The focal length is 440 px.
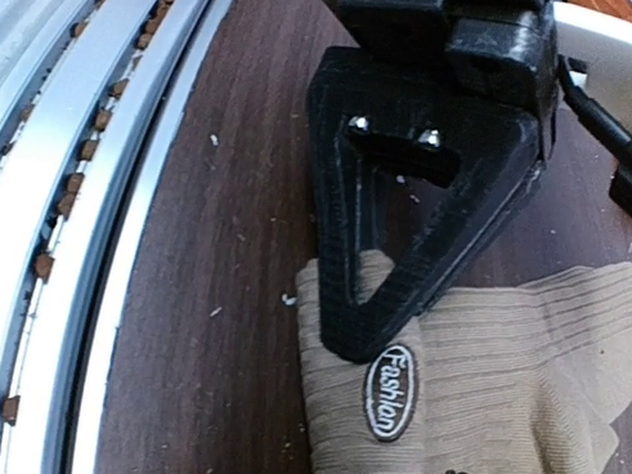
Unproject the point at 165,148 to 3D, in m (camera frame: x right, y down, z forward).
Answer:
(-0.053, -0.031, 0.146)

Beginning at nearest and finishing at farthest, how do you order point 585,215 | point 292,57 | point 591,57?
point 591,57 < point 292,57 < point 585,215

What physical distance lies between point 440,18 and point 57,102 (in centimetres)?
13.0

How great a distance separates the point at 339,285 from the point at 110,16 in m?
0.150

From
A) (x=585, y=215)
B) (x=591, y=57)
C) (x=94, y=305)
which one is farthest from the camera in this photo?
(x=585, y=215)

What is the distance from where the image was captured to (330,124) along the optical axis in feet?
0.412

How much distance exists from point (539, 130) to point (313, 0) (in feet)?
0.540

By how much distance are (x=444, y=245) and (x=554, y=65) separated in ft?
0.190

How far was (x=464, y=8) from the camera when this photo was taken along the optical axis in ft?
0.272

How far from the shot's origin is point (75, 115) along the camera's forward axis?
136 millimetres

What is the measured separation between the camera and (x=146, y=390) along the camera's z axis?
0.112 m

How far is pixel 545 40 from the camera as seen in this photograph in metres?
0.081

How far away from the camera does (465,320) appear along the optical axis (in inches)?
6.14

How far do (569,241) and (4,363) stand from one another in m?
0.260

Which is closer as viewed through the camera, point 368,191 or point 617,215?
point 368,191

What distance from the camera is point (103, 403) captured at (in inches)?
4.19

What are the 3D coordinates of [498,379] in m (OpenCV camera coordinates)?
(0.069, 0.053, 0.149)

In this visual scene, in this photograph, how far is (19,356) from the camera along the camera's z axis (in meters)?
0.102

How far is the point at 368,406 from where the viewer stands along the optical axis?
108 millimetres

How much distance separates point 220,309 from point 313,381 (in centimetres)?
3.6

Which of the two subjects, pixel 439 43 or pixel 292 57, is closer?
pixel 439 43

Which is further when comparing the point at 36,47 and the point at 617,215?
the point at 617,215

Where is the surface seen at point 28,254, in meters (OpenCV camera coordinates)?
(-0.087, 0.004, 0.113)
